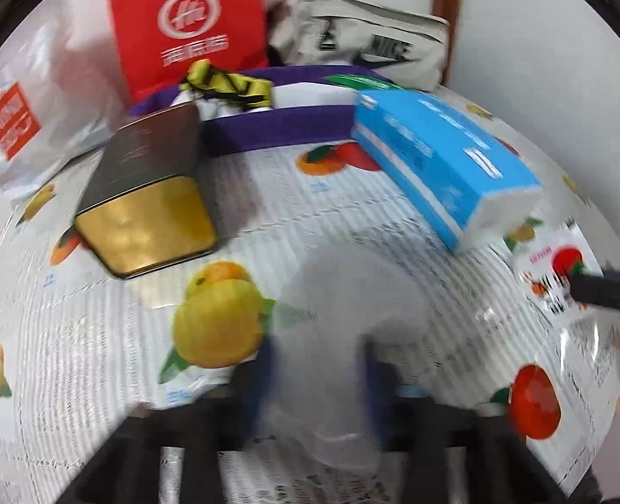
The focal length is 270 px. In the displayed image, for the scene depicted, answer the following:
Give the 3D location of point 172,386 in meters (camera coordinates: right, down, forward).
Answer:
(-0.069, 0.065, 0.108)

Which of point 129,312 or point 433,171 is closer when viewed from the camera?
point 129,312

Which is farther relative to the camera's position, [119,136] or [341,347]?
[119,136]

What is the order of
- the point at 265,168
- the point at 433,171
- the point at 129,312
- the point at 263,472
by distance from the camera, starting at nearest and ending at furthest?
1. the point at 263,472
2. the point at 129,312
3. the point at 433,171
4. the point at 265,168

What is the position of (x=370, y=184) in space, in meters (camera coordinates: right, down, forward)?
(0.049, -0.055, 0.208)

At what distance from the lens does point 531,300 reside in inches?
5.43

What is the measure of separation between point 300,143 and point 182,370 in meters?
0.218

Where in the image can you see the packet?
[553, 276]

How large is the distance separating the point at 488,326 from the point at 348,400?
94 millimetres

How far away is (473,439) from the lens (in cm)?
5.3

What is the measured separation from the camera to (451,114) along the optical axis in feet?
0.588

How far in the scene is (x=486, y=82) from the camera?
0.471 metres

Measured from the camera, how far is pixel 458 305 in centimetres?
13.8

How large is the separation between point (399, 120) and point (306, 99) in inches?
4.45

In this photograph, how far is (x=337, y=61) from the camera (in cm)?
36.1

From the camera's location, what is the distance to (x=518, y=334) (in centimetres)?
12.4

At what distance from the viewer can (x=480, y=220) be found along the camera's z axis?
136 mm

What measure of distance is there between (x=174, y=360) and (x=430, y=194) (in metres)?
0.184
